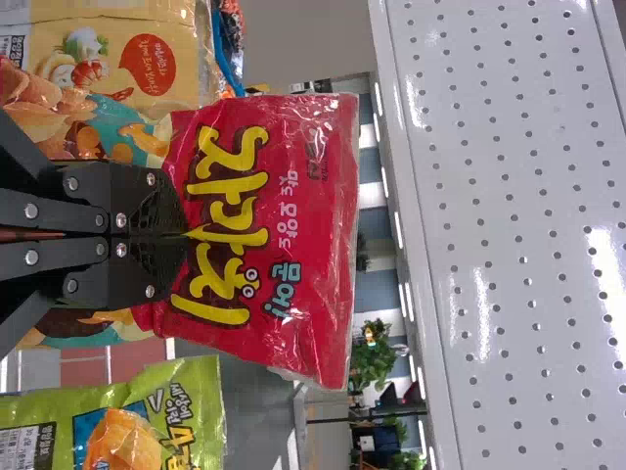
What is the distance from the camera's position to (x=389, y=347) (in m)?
6.678

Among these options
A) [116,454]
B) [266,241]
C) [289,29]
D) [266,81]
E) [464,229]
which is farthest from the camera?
[266,81]

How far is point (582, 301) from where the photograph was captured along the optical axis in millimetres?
271

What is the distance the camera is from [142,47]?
0.268 m

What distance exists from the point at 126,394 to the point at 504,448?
0.845 ft

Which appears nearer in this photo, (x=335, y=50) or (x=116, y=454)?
(x=116, y=454)

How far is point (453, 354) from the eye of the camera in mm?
274

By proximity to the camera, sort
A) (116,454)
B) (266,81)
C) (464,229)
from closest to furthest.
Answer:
(116,454) → (464,229) → (266,81)

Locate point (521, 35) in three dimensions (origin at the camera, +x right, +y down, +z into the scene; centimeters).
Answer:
(16.6, -16.0, 31.0)

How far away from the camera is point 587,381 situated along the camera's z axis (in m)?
0.262

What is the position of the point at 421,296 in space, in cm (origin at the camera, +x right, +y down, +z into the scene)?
(7.6, 4.7, 28.3)

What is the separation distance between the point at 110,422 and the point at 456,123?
322mm

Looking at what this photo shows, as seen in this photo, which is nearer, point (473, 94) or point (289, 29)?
point (473, 94)

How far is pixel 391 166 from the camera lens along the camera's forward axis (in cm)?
30.7

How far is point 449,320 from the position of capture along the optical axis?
10.94 inches

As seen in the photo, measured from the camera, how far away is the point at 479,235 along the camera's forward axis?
0.938 feet

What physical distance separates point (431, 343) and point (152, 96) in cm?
26.4

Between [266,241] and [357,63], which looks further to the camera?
[357,63]

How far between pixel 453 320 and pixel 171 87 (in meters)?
0.261

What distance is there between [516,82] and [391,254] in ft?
25.969

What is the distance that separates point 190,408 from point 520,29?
39.0 centimetres

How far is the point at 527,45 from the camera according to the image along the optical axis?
308 mm

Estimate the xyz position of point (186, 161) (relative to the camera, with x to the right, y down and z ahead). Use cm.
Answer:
(-4.8, -2.6, 14.0)
